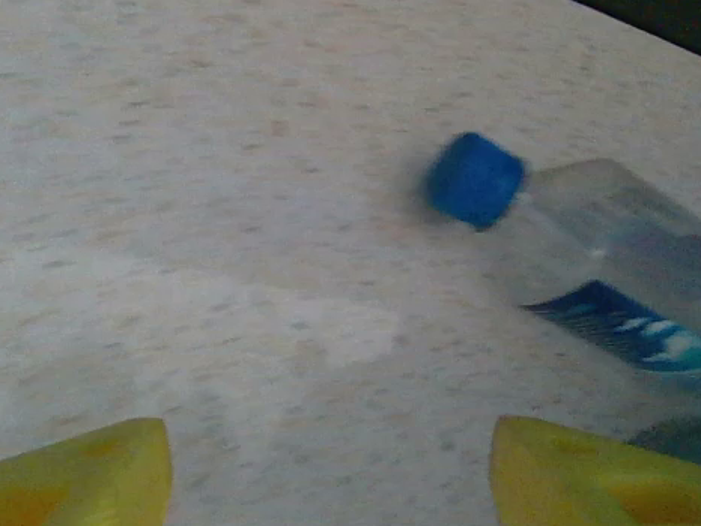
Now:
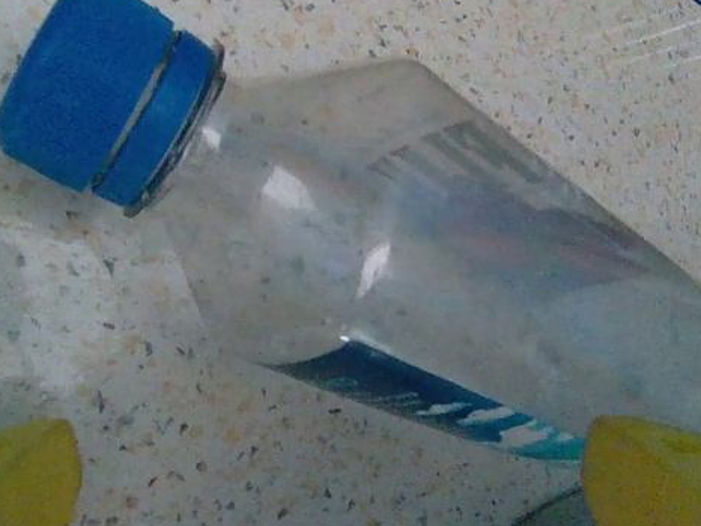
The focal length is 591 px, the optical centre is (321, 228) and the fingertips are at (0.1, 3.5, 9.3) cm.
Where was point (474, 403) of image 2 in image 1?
[653, 317]
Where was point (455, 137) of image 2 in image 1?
[629, 196]
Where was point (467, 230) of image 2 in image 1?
[640, 241]
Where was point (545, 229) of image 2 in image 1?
[682, 244]
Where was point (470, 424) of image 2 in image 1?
[645, 334]
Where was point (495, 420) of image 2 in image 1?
[661, 330]
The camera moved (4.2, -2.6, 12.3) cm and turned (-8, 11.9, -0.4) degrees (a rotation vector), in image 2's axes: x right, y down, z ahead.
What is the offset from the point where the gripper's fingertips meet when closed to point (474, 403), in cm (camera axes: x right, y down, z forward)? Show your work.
Same point in image 1: (653, 317)
Lens distortion: small
Without the rotation = (653, 317) rotated by (8, -11.9, 0.4) degrees = (504, 231)
Disparity in y = 231 - 403 = -172 px
Pixels from centre = 231 - 228 = 3 px
Depth = (focal length * move down - pixels from centre * move ahead) / disparity = (591 * (-2.6) - 3 * 12.3) / (-172) = (-1536.6 - 36.9) / (-172) = -1573.5 / (-172) = 9.1 cm
Right of the camera = (x - centre x) * depth / focal length = (474 - 321) * 9.1 / 591 = 2.4 cm
Down from the camera = (y - centre y) * depth / focal length = (403 - 228) * 9.1 / 591 = 2.7 cm
From the fingertips = (right, down, depth) - fingertips = (2.4, 2.7, 9.1) - (0.1, 3.5, 9.3) = (2.3, -0.8, -0.2) cm
Is that point where the fingertips would close? maybe
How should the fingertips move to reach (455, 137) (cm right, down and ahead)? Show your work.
Same point in image 1: (629, 196)
Lens distortion: small, but there's too little parallax to triangulate reliably
Depth: about 9.8 cm
Right of the camera = (x - centre x) * depth / focal length = (455 - 321) * 9.8 / 591 = 2.2 cm
Down from the camera = (y - centre y) * depth / focal length = (137 - 228) * 9.8 / 591 = -1.5 cm
From the fingertips = (right, down, depth) - fingertips = (2.2, -1.5, 9.8) - (0.1, 3.5, 9.3) = (2.1, -5.0, 0.5) cm
Is that point where the fingertips would close? no
